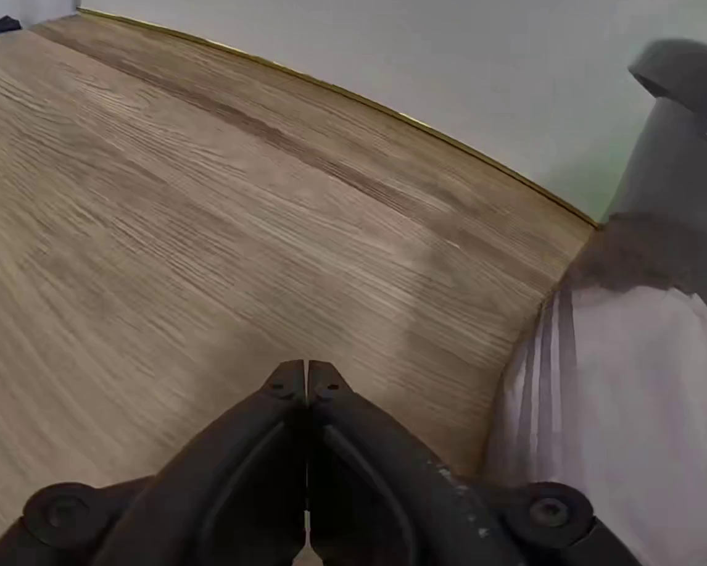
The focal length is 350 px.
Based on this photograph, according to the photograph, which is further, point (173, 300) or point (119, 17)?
point (119, 17)

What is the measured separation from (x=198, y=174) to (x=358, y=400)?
0.16 m

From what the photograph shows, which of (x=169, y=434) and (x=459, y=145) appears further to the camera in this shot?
(x=459, y=145)

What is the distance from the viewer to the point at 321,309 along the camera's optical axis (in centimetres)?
15.8

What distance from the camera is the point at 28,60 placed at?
18.0 centimetres

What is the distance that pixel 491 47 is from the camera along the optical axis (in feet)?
0.76

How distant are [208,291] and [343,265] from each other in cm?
6.8

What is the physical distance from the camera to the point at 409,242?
0.20m

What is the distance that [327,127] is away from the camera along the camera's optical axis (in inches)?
9.89

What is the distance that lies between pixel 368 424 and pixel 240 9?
358 mm

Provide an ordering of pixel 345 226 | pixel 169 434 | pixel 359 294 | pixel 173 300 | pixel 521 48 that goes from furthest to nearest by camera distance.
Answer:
pixel 521 48
pixel 345 226
pixel 359 294
pixel 173 300
pixel 169 434

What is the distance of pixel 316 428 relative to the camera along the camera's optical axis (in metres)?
0.09

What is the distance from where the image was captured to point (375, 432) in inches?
3.00

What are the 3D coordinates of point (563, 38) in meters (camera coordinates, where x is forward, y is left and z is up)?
(0.205, -0.181, 0.184)

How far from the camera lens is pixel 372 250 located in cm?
19.0

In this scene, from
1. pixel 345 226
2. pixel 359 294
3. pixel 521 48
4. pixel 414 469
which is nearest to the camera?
pixel 414 469

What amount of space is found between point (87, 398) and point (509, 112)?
1.135ft

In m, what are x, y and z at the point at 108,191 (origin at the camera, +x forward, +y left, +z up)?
(0.149, 0.128, 0.043)

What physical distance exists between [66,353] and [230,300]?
7.3 cm

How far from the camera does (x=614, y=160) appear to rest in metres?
0.26

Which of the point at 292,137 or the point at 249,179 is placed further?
the point at 292,137

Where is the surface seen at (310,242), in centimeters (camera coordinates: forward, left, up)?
(17.8, 2.2, 2.0)

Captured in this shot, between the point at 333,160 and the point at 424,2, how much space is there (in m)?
0.16
